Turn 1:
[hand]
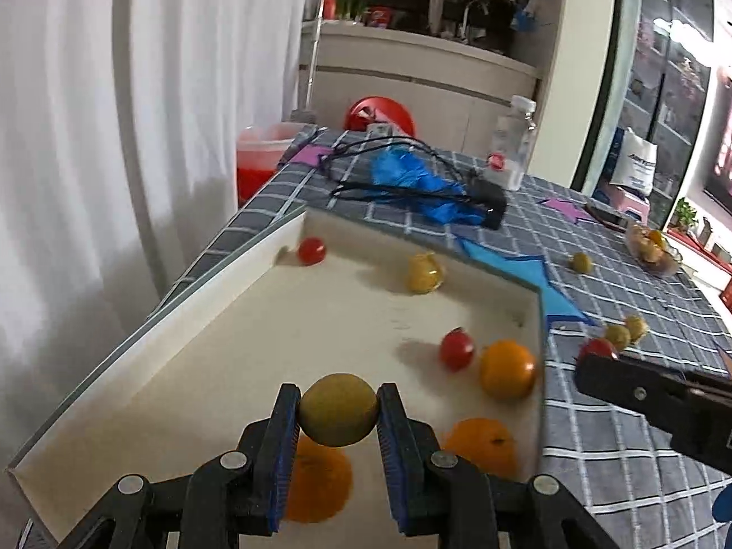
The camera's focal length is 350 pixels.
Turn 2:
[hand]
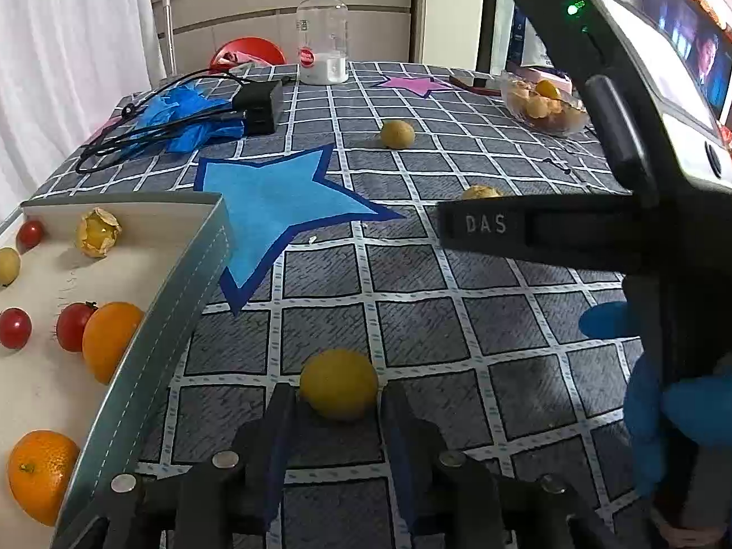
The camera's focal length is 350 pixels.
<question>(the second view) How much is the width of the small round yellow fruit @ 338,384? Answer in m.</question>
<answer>The breadth of the small round yellow fruit @ 338,384 is about 0.027 m.</answer>
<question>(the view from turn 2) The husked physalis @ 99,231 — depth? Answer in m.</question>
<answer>The distance from the camera to the husked physalis @ 99,231 is 0.168 m.</answer>
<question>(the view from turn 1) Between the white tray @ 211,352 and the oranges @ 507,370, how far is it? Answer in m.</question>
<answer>The vector from the oranges @ 507,370 to the white tray @ 211,352 has a length of 0.174 m.</answer>
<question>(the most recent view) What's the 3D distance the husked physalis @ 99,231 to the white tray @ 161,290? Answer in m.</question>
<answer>Straight-line distance, the husked physalis @ 99,231 to the white tray @ 161,290: 0.098 m.</answer>
